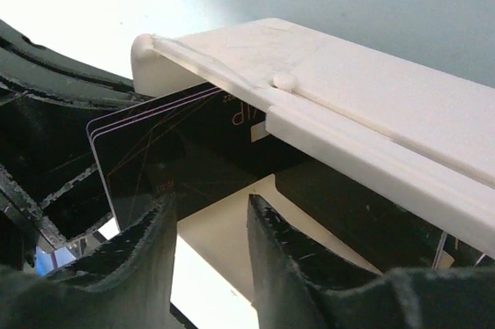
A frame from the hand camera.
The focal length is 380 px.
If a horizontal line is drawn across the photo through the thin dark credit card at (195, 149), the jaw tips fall below it.
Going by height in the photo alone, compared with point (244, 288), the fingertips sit higher.
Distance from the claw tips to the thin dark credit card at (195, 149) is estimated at 2 centimetres.
